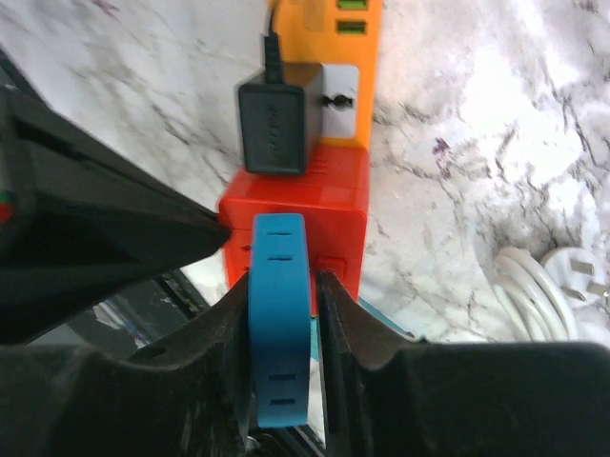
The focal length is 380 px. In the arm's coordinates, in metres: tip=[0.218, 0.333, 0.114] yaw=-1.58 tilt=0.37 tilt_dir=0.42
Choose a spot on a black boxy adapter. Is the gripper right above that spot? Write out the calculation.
Black boxy adapter: at (280, 100)
Where the gripper would land: (293, 280)
Offset right in the picture ~ -0.006 m
Offset up in the picture ~ 0.066 m
Picture right, in the arm's axes = (cos(yaw), sin(yaw)) = (cos(-1.58), sin(-1.58)) = (-0.009, -1.000)
Picture up, in the arm's axes = (-sin(yaw), cos(yaw)) = (1.000, -0.009)
Move = offset right * picture right + offset up * picture up = -0.006 * (-0.009, -1.000) + 0.066 * (1.000, -0.009) = (0.066, 0.005) m
Goal = tip + move = (0.218, 0.333) + (0.066, 0.005) = (0.284, 0.338) m
Length of the move = sqrt(0.066**2 + 0.005**2) = 0.066 m
Lined up (within 0.02 m)? 0.066 >= 0.02, so no
